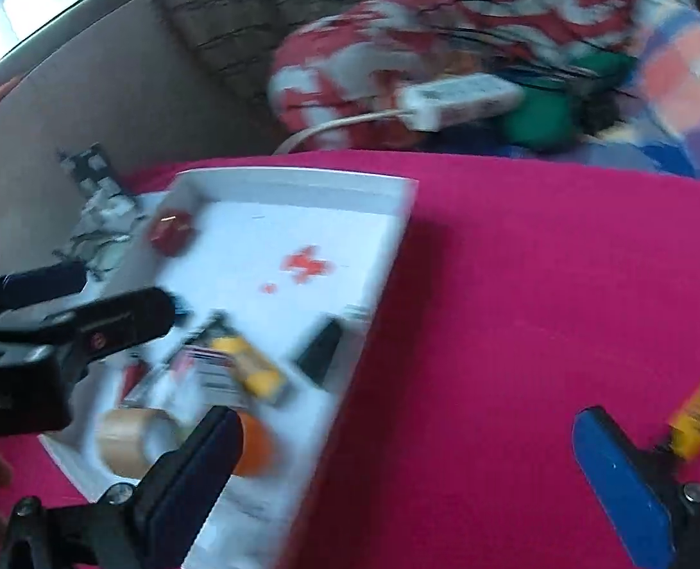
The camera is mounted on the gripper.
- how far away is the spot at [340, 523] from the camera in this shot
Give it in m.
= 0.206
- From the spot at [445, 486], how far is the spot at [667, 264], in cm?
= 23.4
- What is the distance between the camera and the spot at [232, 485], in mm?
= 236
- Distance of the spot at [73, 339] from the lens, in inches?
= 3.6
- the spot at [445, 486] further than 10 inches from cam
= No
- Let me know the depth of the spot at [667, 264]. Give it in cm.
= 23.2
